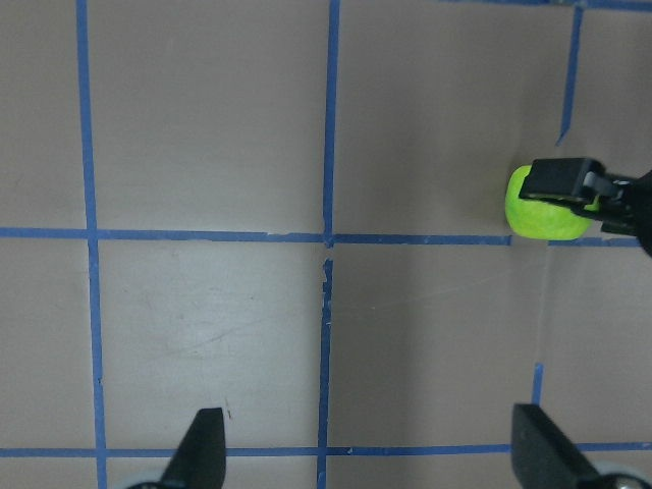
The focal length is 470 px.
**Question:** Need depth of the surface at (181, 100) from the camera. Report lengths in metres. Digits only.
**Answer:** 0.463

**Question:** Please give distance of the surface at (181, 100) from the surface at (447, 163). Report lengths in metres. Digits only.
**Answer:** 0.274

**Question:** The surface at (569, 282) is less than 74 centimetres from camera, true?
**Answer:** yep

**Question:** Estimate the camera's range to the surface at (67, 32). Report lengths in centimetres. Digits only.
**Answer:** 44.8

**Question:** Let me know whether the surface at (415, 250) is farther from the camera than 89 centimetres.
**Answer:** nope

